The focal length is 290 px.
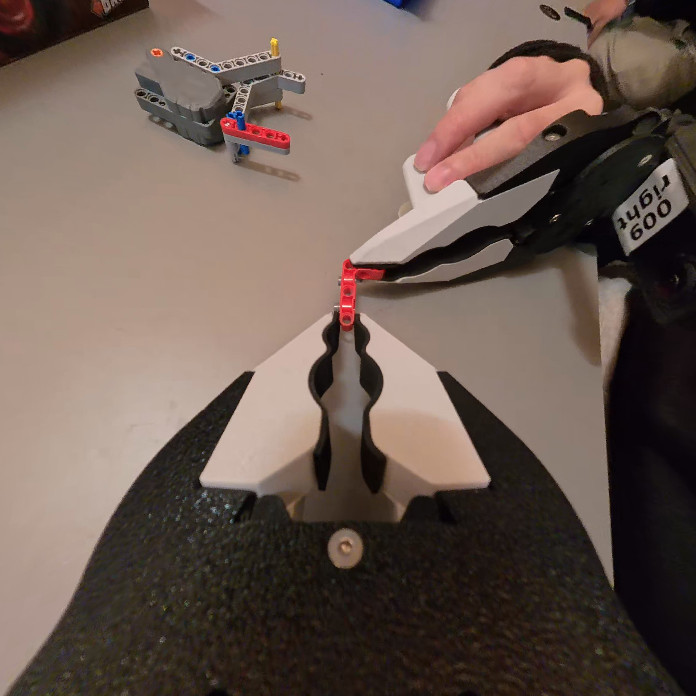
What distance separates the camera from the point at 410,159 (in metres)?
0.166

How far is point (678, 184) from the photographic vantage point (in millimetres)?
140

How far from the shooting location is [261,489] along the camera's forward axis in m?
0.064

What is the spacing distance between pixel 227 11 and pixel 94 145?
182 mm

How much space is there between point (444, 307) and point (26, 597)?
230mm

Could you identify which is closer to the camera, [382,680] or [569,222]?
[382,680]

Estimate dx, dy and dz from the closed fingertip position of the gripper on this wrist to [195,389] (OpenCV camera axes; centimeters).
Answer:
(-7.3, 3.4, -1.3)

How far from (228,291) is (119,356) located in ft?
0.194

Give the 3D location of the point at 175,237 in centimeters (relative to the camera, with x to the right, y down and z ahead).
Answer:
(-9.6, -6.2, 16.3)

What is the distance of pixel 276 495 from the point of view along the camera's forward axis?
0.219 feet

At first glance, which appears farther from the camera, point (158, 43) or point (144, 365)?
point (158, 43)

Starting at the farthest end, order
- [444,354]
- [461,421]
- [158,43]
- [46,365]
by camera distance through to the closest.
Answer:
[158,43] → [444,354] → [46,365] → [461,421]

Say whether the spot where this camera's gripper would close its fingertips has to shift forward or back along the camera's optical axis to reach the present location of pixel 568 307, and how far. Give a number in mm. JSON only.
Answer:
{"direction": "forward", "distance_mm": 69}

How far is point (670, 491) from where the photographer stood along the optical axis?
0.185 m

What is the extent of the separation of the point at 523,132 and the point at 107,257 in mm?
212

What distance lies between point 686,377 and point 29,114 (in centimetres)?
45.0

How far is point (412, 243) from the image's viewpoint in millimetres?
146

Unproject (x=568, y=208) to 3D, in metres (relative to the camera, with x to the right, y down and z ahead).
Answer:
(0.119, -0.075, 0.158)

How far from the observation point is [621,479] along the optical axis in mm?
207

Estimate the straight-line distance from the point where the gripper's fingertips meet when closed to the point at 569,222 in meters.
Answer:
0.144

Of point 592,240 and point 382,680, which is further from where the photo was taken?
point 592,240

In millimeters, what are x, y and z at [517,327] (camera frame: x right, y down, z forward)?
(118, -14, 203)

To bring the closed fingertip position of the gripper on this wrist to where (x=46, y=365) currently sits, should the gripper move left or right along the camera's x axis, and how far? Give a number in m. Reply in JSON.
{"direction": "left", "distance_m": 0.133}

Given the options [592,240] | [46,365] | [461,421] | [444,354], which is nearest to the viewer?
[461,421]

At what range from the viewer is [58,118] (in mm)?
170

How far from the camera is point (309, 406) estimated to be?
0.083 m

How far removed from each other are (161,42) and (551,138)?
272mm
